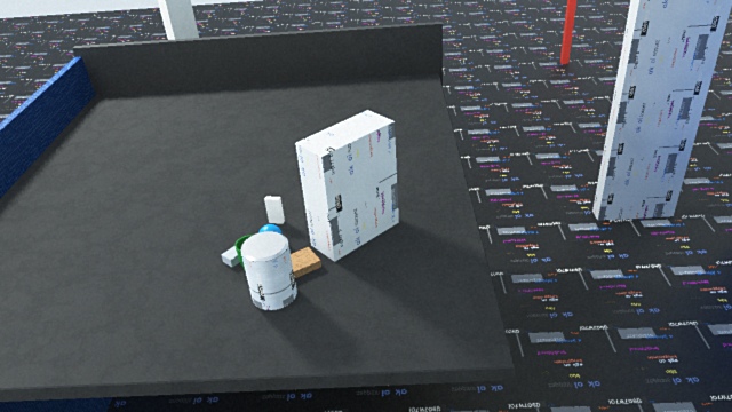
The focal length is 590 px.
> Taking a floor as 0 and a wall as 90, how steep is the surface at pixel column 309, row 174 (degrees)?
90°
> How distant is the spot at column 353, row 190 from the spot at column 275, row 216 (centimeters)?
21.3 cm
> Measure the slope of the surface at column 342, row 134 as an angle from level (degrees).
0°
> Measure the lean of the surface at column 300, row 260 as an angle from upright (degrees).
90°
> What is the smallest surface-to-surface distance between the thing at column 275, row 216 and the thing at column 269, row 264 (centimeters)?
16.7 cm
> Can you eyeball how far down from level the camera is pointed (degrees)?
34°
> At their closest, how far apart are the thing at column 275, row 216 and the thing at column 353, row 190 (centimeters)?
9.5 cm
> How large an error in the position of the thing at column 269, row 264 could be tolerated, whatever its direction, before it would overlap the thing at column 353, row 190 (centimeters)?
8.8 cm
